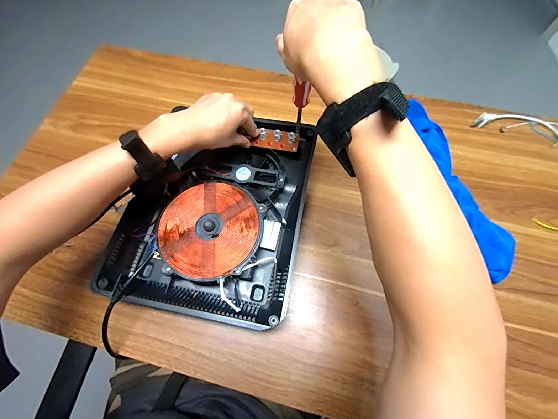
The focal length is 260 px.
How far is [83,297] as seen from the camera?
1.364 ft

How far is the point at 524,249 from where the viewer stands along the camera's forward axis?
0.434 metres

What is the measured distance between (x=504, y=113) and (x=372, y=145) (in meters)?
0.540

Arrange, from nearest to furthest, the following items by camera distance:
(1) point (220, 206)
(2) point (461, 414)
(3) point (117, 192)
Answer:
(2) point (461, 414)
(3) point (117, 192)
(1) point (220, 206)

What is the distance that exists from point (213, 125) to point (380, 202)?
0.845 ft

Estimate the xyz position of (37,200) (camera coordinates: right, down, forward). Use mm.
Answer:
(-257, -10, 282)

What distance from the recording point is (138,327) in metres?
0.399

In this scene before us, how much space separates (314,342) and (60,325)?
1.268 ft

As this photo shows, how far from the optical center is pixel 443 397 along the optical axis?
162 millimetres

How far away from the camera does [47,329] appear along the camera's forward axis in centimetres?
40.8

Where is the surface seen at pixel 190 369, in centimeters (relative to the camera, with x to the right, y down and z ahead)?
(-12.5, 22.7, 37.6)

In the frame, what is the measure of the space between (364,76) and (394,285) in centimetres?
15.8

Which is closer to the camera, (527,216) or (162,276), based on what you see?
(162,276)

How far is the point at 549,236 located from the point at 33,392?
884mm

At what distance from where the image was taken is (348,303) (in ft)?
1.312

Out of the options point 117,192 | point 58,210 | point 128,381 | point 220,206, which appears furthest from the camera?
point 128,381

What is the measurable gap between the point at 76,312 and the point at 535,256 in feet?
2.401

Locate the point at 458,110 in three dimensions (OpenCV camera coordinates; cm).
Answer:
(37.2, -20.5, 54.8)

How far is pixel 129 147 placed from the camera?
0.978 ft

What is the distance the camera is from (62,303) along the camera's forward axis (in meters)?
0.418

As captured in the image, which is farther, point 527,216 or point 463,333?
point 527,216

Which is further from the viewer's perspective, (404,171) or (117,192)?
(117,192)

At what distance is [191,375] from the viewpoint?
1.223ft
